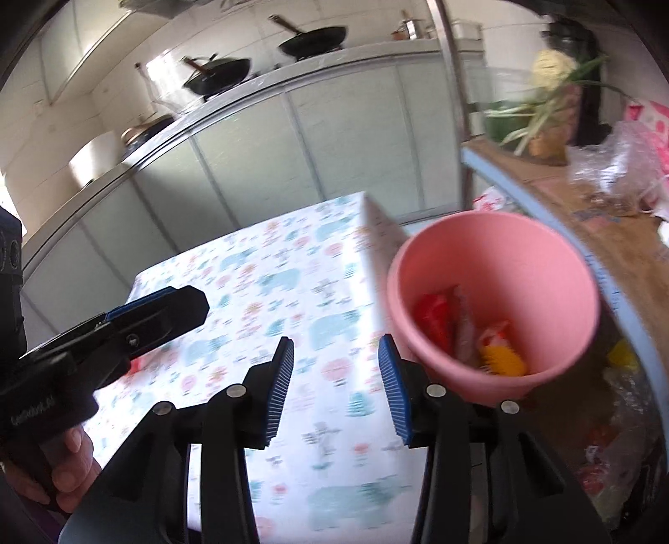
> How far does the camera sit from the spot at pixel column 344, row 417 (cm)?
17.5cm
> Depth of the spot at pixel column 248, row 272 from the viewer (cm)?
35.8cm
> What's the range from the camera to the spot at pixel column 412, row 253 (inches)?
11.0in
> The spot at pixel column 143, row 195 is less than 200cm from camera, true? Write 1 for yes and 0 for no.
1
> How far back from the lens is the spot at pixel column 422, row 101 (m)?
0.747m
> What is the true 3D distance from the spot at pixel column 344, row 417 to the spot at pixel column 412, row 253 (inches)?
7.3in
